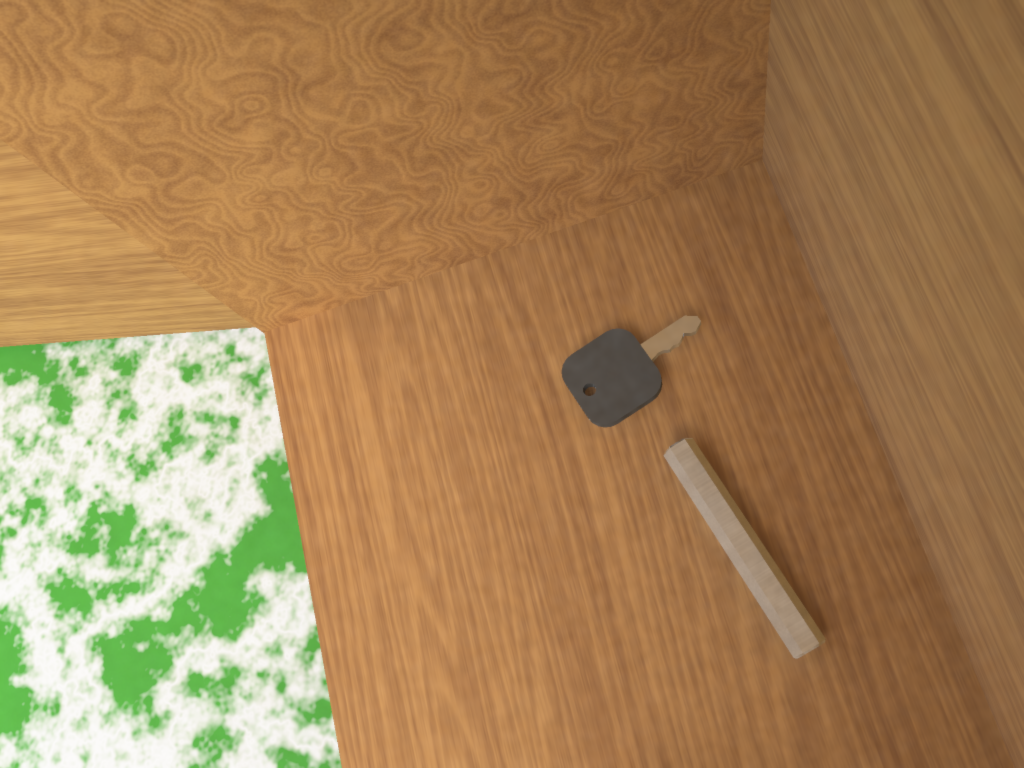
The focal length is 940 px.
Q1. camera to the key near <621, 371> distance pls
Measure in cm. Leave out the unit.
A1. 28.1

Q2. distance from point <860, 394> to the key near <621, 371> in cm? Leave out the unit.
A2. 6.8

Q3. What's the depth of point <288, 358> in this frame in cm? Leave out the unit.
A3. 31.2

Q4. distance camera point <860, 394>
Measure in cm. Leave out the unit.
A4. 26.6

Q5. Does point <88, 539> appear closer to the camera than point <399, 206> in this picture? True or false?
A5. false

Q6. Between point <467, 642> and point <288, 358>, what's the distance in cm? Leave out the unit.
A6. 11.1

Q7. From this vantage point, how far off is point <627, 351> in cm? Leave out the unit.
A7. 28.2

